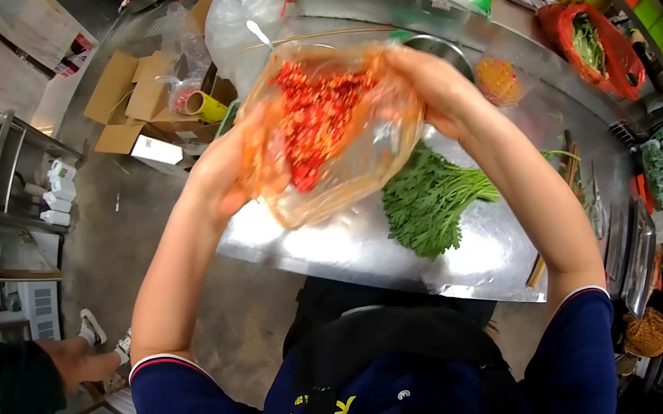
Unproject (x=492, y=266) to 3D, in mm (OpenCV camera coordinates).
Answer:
(324, 118, 445)

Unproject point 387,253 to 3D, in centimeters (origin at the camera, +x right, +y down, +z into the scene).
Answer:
(9.5, 7.8, 42.8)

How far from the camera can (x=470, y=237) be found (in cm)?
53.2

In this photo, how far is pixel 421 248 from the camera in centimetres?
39.9

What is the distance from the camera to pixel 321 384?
0.630 feet

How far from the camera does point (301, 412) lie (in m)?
0.167

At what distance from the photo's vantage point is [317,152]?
24.9 cm

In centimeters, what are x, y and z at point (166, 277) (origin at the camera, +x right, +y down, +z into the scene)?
(-15.5, 6.7, 20.5)

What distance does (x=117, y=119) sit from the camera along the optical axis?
96.3 centimetres

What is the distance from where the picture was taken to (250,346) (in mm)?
1043

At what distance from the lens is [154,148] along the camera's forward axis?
938 mm

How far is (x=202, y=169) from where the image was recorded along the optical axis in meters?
0.205

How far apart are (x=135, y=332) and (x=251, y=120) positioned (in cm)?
25.8

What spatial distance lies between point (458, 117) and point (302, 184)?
162 millimetres

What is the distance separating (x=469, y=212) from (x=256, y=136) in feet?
1.319
